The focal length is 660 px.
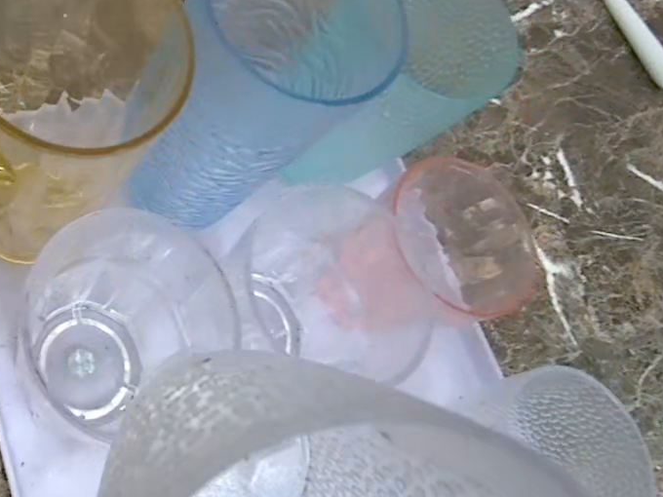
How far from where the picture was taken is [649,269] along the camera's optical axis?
52.6 cm

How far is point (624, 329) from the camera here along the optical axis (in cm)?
49.5

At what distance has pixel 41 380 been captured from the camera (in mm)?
284

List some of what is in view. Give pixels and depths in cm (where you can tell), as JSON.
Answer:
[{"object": "lavender tray", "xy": [10, 384], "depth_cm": 27.9}, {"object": "tray stand amber", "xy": [61, 80]}]

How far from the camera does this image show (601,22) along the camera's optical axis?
0.599 meters

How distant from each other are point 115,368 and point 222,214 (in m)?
0.093

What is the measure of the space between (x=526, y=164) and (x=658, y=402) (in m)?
0.152

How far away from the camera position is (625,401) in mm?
475

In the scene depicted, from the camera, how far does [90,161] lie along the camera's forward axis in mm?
190

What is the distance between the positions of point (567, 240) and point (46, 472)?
1.178 ft

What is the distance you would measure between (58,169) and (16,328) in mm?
130

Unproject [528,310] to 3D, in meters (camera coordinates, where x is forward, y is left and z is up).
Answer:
(0.464, -0.107, -0.035)

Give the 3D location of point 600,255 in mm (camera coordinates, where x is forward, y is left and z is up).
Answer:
(508, -156, -4)

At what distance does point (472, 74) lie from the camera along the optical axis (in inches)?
13.10

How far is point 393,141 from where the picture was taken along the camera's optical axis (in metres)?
0.345
